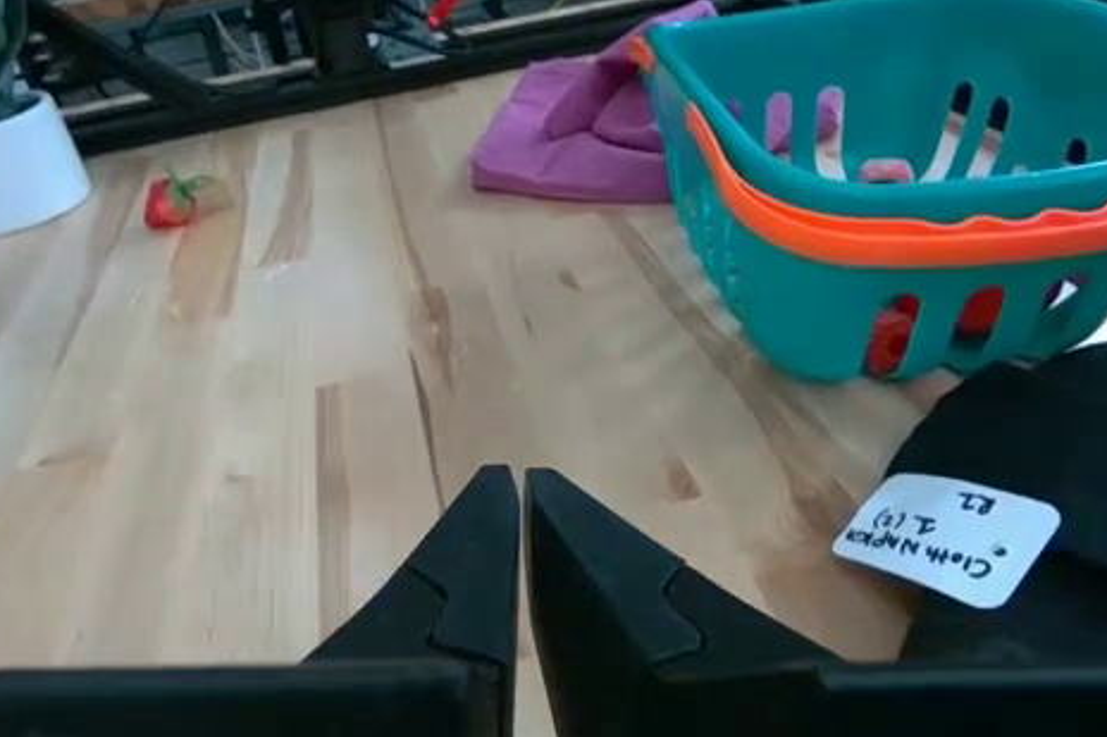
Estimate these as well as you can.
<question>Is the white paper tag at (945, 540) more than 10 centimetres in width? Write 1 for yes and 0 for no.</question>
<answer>0</answer>
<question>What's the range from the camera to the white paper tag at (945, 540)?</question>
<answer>20.9 centimetres</answer>
